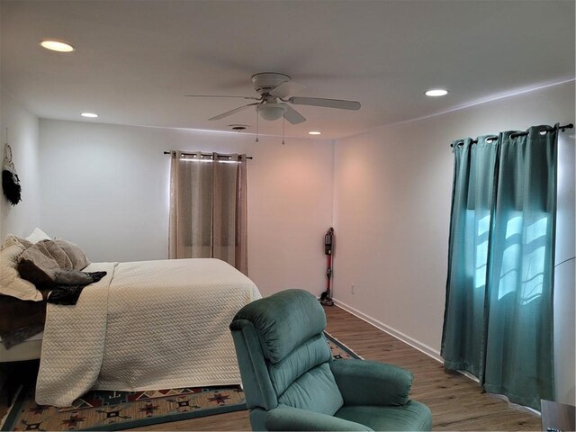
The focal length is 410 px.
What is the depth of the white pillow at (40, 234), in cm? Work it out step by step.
Endpoints: (36, 227), (50, 240)
Physical span ≈ 18.1 cm
Span in the image = sqrt((50 - 36)^2 + (240 - 227)^2) = 19 px
Depth = focal length * physical span / span in the image = 410 * 18.1 / 19 = 390.6 cm
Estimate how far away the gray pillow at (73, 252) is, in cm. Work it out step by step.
Endpoints: (59, 238), (82, 270)
Physical span ≈ 35.8 cm
Span in the image = sqrt((82 - 59)^2 + (270 - 238)^2) = 39 px
Depth = focal length * physical span / span in the image = 410 * 35.8 / 39 = 376.4 cm
